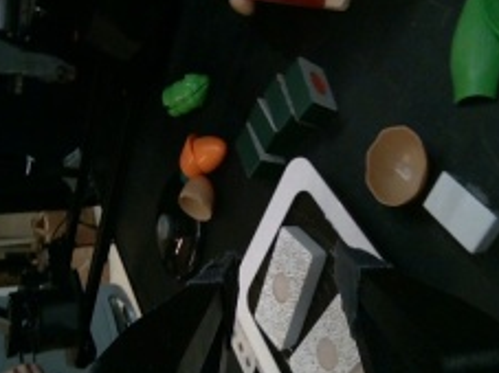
Input: If the image were cropped to keep only x < width / 2, would the bowl near (396, 163) be cut out?
a. yes
b. no
Output: a
Input: Which way should the bowl near (396, 163) slide to reach the nearer side edge of the photo, right or left?
a. left
b. right
Output: b
